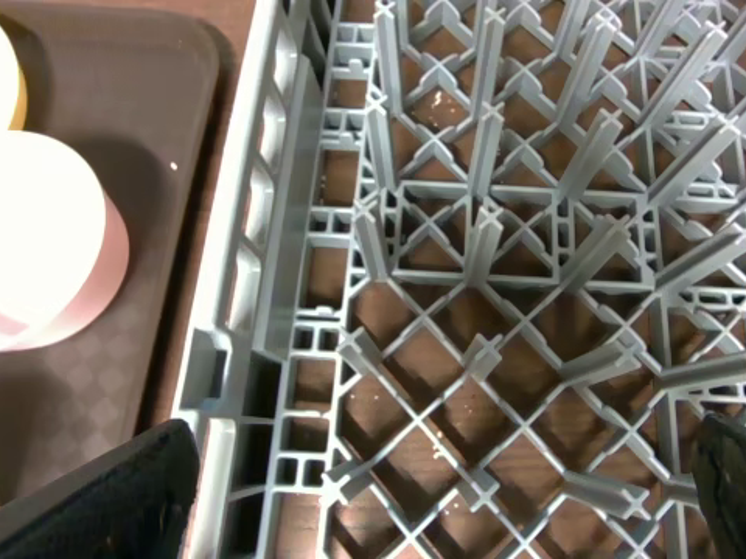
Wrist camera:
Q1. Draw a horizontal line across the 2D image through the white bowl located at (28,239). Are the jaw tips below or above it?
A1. Below

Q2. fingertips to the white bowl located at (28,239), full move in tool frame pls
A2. 24.1 cm to the left / 3.1 cm down / 20.3 cm forward

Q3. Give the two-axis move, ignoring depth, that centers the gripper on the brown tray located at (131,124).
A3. 19.9 cm to the left / 2.6 cm up

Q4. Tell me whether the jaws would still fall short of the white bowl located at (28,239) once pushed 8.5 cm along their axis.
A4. Yes

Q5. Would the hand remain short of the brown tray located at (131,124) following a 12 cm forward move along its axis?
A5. Yes

